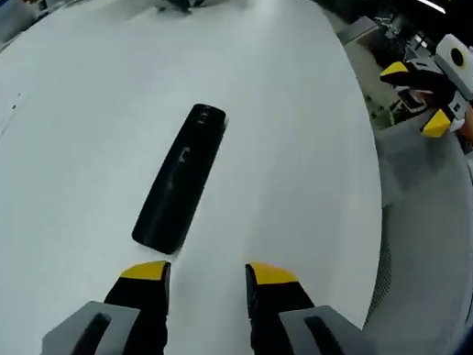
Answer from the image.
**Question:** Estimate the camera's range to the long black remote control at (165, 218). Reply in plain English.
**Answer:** Seen from the camera, the long black remote control at (165, 218) lies at a depth of 15.9 centimeters.

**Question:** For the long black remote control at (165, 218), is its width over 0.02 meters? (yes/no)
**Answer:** Yes.

